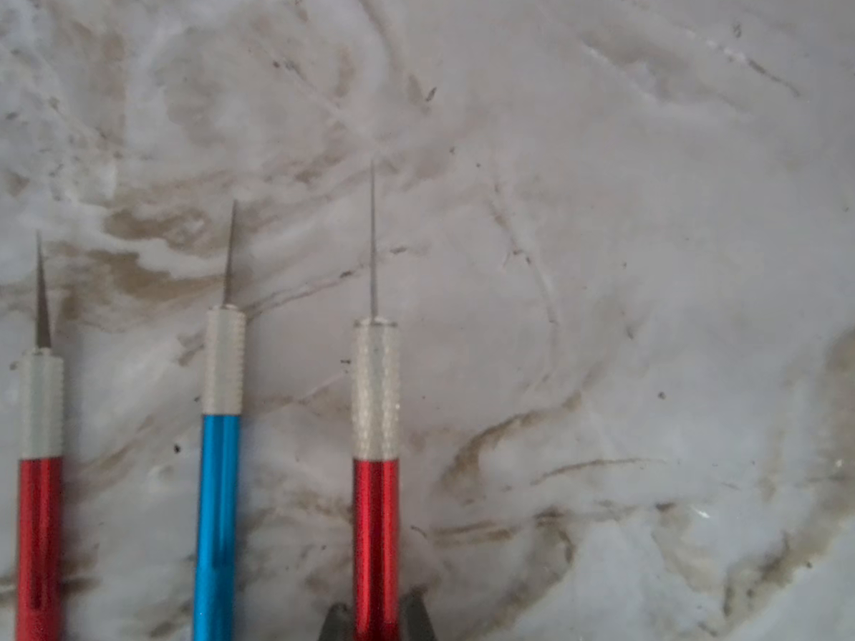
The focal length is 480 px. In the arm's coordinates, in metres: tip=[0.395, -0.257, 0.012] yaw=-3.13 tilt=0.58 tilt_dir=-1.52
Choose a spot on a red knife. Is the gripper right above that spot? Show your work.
Red knife: at (375, 518)
Going straight down, the gripper lands at: (367, 628)
Error right in the image ≈ 0.002 m
Error up in the image ≈ 0.021 m
Image right, in the arm's axes = (cos(yaw), sin(yaw)) = (cos(-3.13), sin(-3.13)) = (-1.000, -0.012)
Image up, in the arm's axes = (-sin(yaw), cos(yaw)) = (0.012, -1.000)
Move = error right × image right + error up × image up = 0.002 × (-1.000, -0.012) + 0.021 × (0.012, -1.000) = (-0.002, -0.021) m
New position = tip + move = (0.395, -0.257) + (-0.002, -0.021) = (0.393, -0.278) m
Distance to move = √((-0.002)² + (-0.021)²) = 0.021 m
Lined up (within 0.02 m)? 0.021 ≥ 0.02, so no
